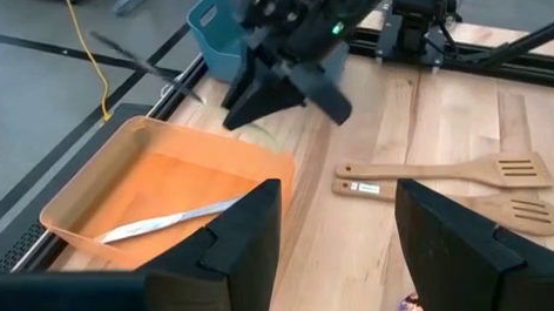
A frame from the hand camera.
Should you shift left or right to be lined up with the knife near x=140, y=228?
left
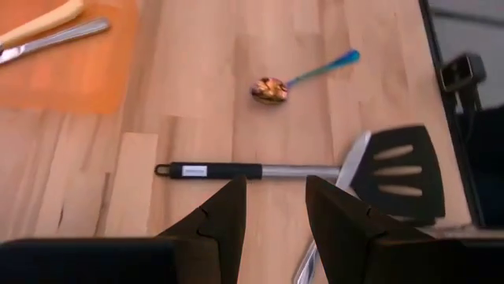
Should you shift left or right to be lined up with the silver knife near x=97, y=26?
left
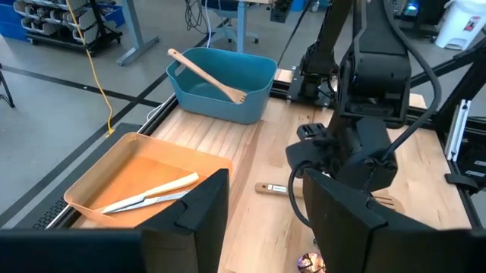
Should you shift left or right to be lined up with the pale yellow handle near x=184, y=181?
left
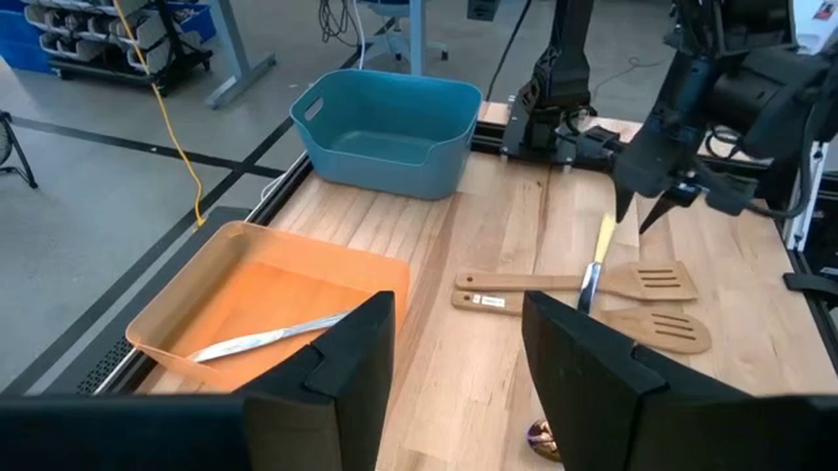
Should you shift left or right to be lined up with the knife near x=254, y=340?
left
